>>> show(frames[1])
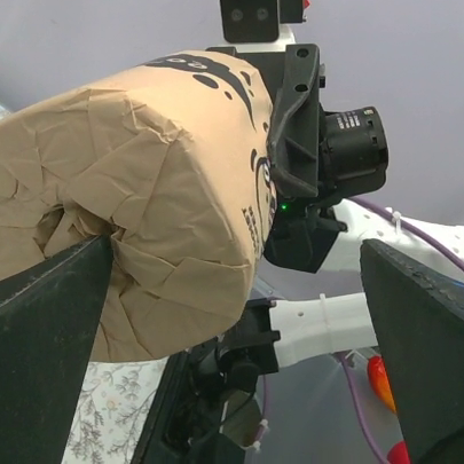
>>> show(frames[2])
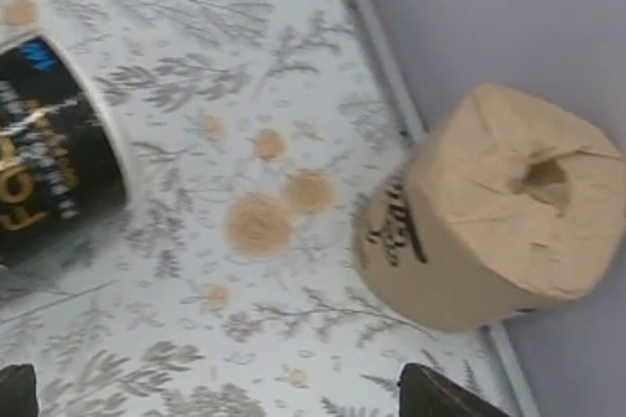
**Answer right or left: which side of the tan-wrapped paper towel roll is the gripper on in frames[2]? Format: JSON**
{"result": "left"}

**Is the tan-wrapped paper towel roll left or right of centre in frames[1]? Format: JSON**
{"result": "left"}

